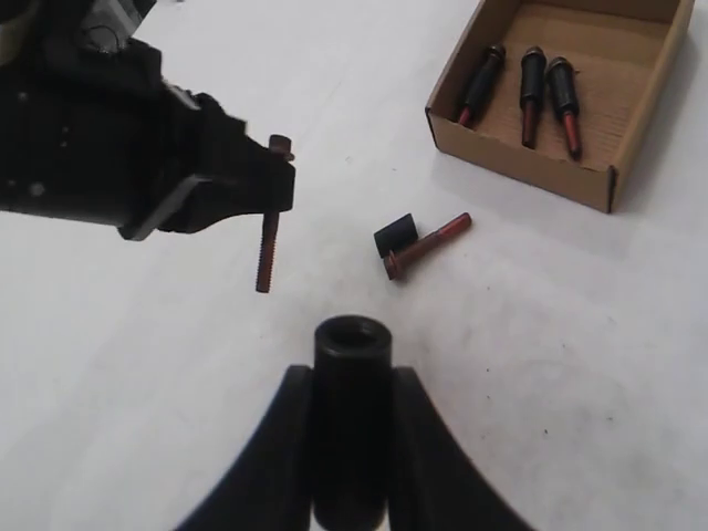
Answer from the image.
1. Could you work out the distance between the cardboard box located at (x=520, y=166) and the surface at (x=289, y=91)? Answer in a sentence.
The estimated distance from the surface at (x=289, y=91) to the cardboard box located at (x=520, y=166) is 25.6 centimetres.
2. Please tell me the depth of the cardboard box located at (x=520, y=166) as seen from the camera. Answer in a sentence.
Measured from the camera, the cardboard box located at (x=520, y=166) is 35.6 centimetres away.
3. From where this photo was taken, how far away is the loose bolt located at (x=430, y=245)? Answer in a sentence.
From where the picture was taken, the loose bolt located at (x=430, y=245) is about 36.9 centimetres away.
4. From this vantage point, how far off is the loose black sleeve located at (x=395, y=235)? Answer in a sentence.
The loose black sleeve located at (x=395, y=235) has a depth from the camera of 37.1 centimetres.
